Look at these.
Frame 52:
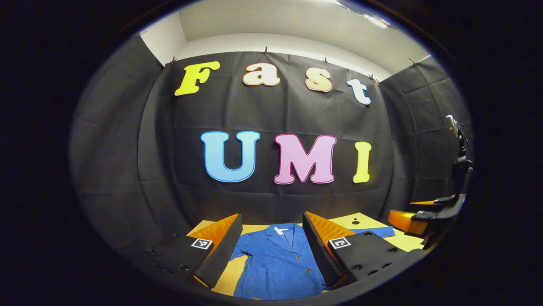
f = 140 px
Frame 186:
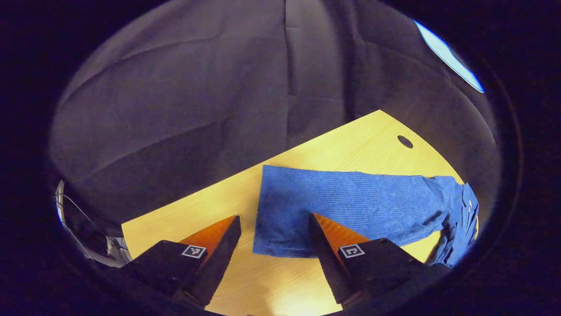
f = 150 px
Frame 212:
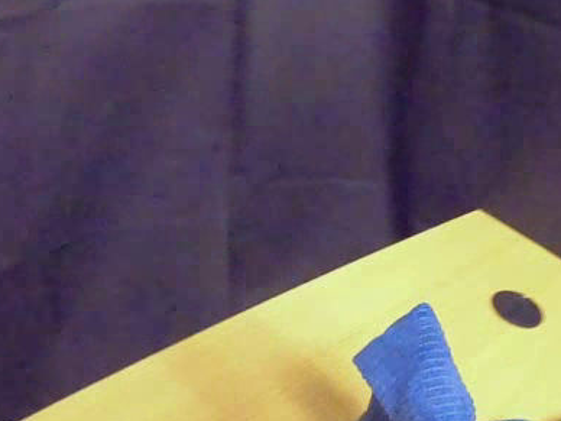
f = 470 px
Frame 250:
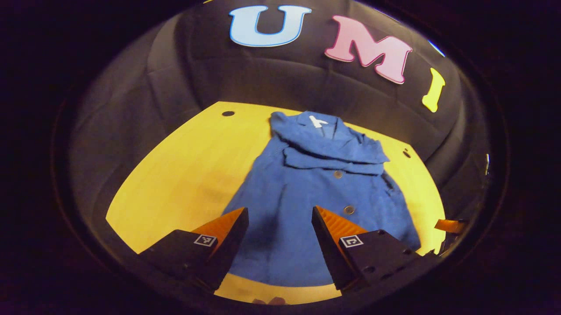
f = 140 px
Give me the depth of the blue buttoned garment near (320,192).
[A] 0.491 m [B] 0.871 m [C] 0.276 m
C
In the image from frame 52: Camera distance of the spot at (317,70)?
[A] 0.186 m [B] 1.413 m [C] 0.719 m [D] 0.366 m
C
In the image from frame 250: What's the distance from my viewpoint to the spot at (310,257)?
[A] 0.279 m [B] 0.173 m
B
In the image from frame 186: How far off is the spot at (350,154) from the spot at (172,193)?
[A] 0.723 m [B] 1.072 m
A
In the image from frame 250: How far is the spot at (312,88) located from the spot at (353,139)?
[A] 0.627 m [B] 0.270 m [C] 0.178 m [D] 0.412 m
B
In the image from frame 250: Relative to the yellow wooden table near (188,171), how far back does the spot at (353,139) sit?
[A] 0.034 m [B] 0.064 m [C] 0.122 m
C
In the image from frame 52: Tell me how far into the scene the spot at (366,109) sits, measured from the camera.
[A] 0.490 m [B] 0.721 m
B
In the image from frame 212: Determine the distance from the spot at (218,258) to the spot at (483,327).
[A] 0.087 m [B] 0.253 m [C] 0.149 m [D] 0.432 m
D
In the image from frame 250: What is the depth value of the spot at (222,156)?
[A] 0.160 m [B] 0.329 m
B
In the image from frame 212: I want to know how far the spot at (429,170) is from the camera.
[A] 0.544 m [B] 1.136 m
A
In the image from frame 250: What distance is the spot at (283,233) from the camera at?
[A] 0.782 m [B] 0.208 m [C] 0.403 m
B
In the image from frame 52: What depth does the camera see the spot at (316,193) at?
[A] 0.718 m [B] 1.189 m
A
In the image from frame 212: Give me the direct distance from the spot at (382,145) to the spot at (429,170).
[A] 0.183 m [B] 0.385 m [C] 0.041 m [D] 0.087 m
D
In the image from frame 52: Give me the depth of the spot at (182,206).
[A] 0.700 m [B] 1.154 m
A
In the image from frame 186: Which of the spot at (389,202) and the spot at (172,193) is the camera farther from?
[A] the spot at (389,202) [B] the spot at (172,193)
B
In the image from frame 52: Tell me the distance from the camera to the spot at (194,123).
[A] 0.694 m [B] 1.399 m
A
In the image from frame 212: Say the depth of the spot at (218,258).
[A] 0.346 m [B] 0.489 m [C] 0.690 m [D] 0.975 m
C
